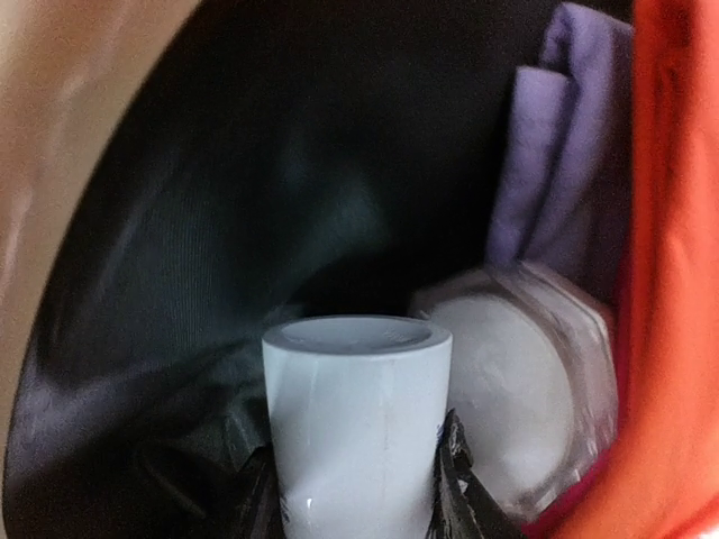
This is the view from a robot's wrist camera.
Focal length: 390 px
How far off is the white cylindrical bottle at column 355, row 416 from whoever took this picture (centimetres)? 6.7
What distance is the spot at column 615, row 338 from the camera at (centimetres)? 7.3
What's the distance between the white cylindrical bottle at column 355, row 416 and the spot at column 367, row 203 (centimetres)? 5.3
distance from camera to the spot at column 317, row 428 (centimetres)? 6.8
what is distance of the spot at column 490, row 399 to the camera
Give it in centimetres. 8.4
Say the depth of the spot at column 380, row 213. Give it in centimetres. 9.9
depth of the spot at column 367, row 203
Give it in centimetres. 9.8
